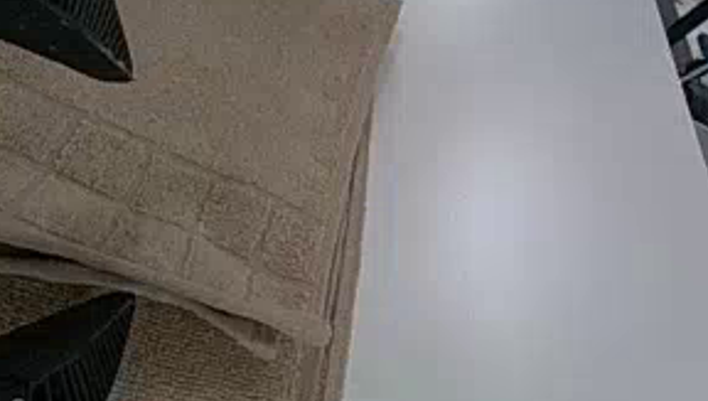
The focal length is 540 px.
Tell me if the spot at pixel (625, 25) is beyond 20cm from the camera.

Yes.

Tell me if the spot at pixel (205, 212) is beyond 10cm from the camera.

Yes.

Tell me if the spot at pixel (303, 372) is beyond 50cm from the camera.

No.

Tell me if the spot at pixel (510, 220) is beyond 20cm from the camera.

Yes.

